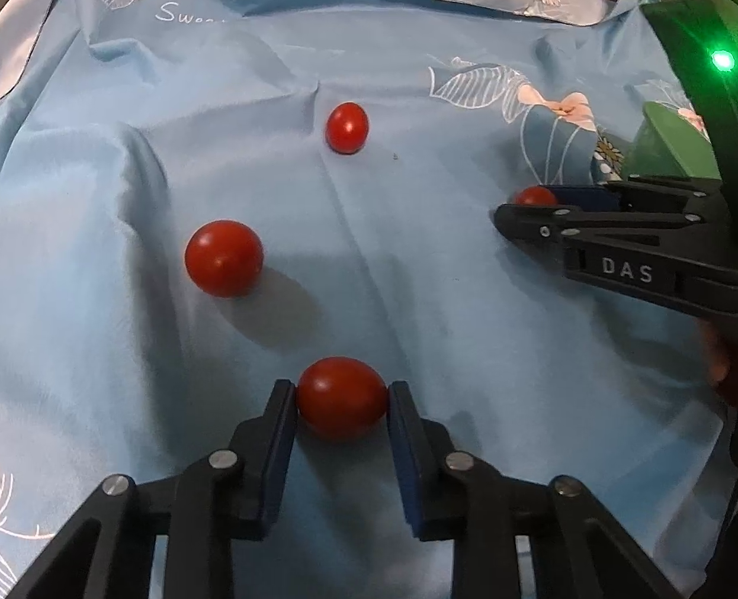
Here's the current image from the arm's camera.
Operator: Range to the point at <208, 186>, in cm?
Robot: About 16.9 centimetres.
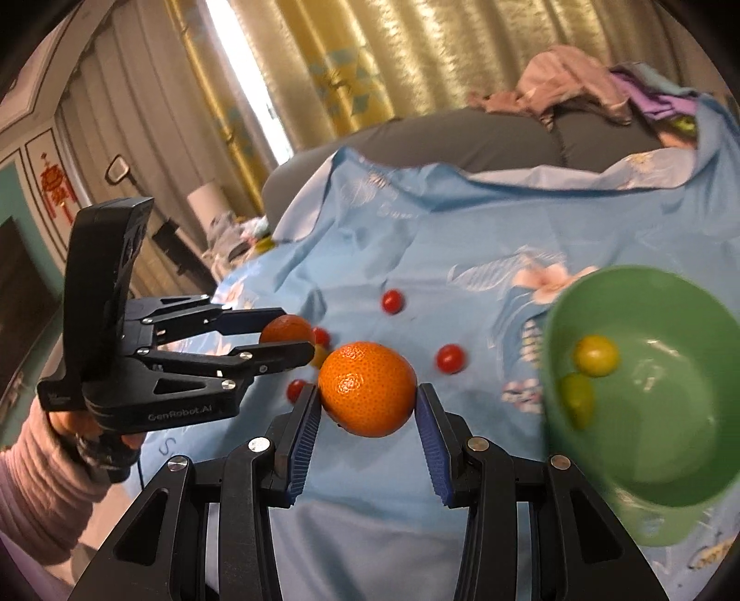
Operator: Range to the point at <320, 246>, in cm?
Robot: About 57.4 centimetres.
